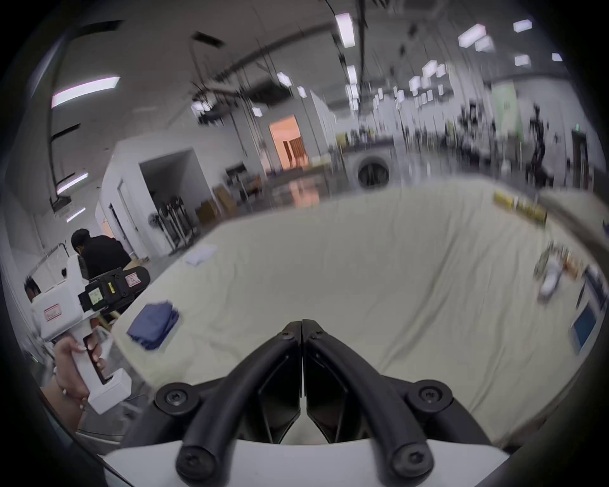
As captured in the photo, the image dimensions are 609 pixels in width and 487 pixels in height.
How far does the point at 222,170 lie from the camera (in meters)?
5.487

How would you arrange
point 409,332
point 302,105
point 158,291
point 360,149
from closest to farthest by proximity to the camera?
point 409,332 → point 158,291 → point 360,149 → point 302,105

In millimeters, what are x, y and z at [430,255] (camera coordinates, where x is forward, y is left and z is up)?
(408, -335, -31)

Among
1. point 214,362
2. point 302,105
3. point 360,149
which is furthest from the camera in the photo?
point 302,105

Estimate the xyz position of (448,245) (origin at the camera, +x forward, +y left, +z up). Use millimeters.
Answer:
(407, -409, -5)

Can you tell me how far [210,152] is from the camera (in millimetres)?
5022

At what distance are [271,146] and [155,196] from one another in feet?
16.120

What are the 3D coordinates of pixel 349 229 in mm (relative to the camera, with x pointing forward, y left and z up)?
(666, -169, 55)

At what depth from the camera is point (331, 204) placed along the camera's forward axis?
985mm

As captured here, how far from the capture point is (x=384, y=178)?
1846mm

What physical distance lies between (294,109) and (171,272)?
7099 mm

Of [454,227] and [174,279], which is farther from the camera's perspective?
[174,279]

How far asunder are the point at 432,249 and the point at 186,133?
21.207 ft

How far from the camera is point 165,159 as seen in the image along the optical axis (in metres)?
3.840

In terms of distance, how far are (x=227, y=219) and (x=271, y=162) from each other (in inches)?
142.98

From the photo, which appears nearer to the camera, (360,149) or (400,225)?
(400,225)

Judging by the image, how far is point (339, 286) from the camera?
433 mm

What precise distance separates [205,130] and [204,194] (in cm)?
230.4

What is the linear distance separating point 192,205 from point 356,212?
6460 millimetres

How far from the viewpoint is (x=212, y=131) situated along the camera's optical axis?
16.447 feet

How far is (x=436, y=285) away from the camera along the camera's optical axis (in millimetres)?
325

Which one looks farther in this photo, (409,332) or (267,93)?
(267,93)

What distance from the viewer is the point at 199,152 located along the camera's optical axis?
461.1cm
